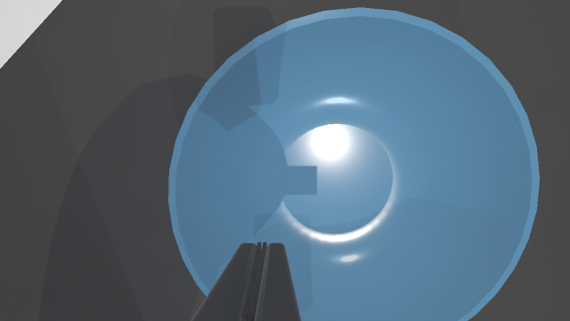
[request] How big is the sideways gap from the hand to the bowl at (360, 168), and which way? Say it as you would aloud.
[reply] five centimetres to the right
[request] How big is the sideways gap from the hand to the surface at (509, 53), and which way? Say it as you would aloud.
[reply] thirteen centimetres to the right
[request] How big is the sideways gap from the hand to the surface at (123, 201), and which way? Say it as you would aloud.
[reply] nine centimetres to the left
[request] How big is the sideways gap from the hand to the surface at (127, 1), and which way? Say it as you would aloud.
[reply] eight centimetres to the left
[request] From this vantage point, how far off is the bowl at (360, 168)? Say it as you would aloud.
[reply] sixteen centimetres
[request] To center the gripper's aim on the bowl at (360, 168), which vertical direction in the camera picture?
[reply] up
